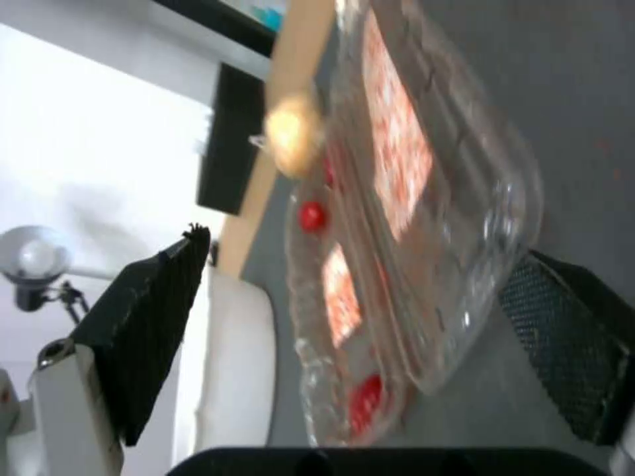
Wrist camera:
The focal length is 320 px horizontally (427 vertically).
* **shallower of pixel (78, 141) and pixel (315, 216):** pixel (315, 216)
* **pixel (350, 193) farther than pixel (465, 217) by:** 11.0 centimeters
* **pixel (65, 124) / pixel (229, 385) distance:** 62.3 centimeters
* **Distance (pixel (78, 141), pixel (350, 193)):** 70.4 centimeters
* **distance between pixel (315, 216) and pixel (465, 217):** 16.3 centimeters
